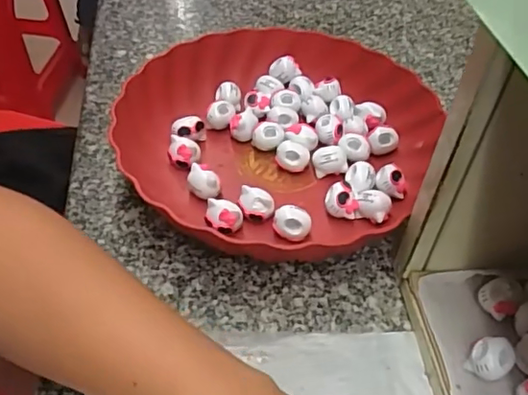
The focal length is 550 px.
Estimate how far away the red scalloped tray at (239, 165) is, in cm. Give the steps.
Opposite edges: (110, 123), (445, 123)
Actual size ~ 25.8 cm
Size in the image = 445 - 110 = 335 px
Distance from the camera = focal length * actual size / size in the image = 550 * 25.8 / 335 = 42.4 cm
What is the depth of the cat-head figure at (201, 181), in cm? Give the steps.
Opposite edges: (203, 165), (203, 199)
Actual size ~ 2.5 cm
Size in the image = 199 - 165 = 34 px
Distance from the camera = focal length * actual size / size in the image = 550 * 2.5 / 34 = 40.4 cm
